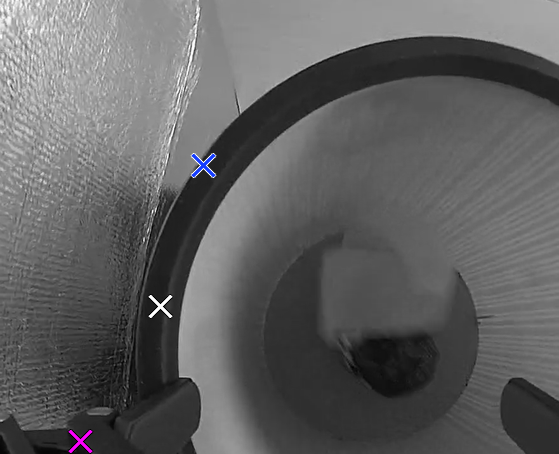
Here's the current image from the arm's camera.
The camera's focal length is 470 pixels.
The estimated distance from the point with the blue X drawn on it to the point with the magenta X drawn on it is 0.10 metres.
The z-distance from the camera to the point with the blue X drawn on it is 0.16 metres.
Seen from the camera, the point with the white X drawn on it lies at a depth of 0.15 metres.
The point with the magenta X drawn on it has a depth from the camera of 0.08 metres.
